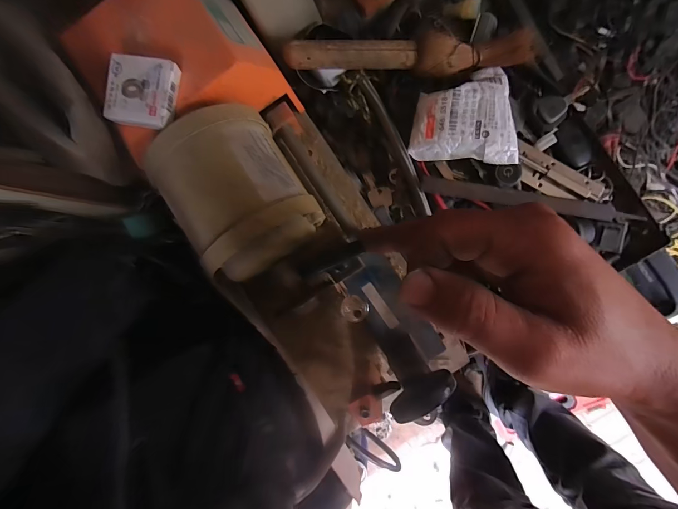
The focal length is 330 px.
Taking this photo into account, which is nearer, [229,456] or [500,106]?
[229,456]

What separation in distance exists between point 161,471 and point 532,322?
0.193 meters

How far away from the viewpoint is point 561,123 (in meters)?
0.341

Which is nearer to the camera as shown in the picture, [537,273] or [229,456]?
[537,273]

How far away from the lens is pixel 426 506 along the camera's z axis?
121.7cm

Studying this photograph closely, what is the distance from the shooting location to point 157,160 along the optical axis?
242 millimetres

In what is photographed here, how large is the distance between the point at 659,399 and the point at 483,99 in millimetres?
277

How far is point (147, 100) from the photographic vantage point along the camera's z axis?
23.4cm

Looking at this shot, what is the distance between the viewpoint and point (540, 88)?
33.6 cm

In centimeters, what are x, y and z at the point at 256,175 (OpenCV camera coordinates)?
(-6.0, -5.8, 24.0)

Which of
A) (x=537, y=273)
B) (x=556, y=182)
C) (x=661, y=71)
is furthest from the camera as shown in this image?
(x=661, y=71)

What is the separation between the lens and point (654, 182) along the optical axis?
2.635 ft

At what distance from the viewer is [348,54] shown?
31.1 centimetres

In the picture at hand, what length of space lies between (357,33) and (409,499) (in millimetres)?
1485

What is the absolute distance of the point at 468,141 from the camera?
0.321 meters

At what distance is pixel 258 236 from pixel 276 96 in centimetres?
15.2

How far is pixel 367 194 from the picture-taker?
378mm

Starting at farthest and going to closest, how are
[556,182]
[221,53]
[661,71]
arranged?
[661,71] → [556,182] → [221,53]

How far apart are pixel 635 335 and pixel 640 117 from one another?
3.137ft

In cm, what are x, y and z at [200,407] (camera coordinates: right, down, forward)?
(-8.7, 9.5, 20.4)

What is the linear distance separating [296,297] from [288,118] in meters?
0.177

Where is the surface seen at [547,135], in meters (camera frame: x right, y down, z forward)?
(0.220, -0.125, 0.344)

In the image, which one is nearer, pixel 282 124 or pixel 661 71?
pixel 282 124
